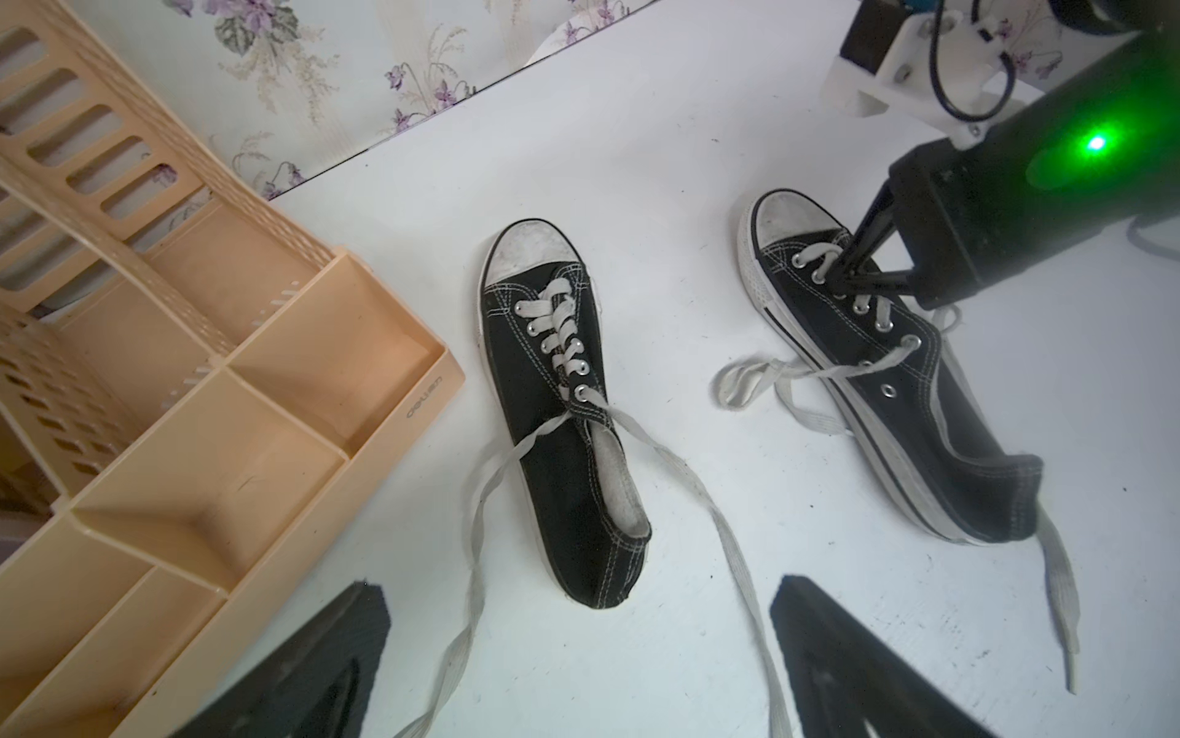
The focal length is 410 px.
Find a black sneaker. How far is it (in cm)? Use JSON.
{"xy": [538, 316], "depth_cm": 27.7}
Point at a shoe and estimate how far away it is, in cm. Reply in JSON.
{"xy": [965, 488], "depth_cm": 23.4}
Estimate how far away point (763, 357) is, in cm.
30.2
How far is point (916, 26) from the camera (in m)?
0.196
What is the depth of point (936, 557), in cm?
24.6
